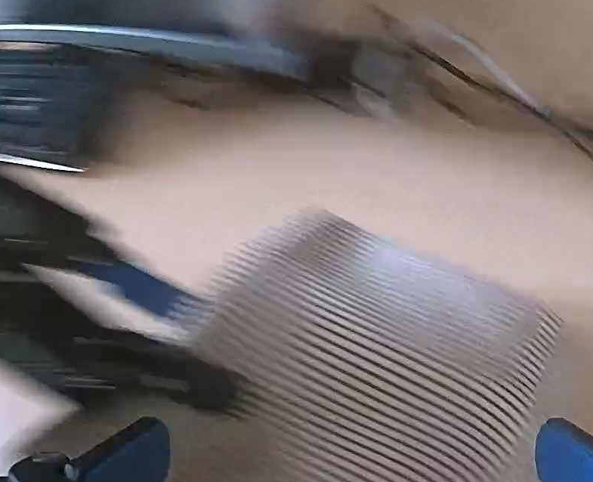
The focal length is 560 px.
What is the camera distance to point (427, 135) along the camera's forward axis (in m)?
0.353

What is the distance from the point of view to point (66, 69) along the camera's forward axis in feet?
1.328

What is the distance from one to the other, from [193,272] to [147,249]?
30mm

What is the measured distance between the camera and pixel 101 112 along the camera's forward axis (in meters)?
0.371

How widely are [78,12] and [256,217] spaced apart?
291 millimetres

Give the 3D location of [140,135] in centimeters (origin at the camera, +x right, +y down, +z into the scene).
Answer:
(-10.0, -6.8, 34.8)

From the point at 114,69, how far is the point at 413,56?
0.796 feet

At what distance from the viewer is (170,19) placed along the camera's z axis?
428 millimetres

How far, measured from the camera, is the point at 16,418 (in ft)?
0.645

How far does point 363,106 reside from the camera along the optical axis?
0.379 m

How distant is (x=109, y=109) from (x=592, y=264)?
0.323 metres

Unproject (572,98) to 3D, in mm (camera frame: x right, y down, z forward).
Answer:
(225, -122, 414)

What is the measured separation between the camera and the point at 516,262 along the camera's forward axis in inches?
10.41

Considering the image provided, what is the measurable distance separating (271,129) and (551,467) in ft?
0.942

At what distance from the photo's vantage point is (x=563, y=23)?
0.431 metres

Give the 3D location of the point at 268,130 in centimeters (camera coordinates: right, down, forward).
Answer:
(-1.8, -7.0, 35.1)

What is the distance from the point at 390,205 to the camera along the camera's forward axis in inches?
11.67

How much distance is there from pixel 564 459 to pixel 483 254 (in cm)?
17.8
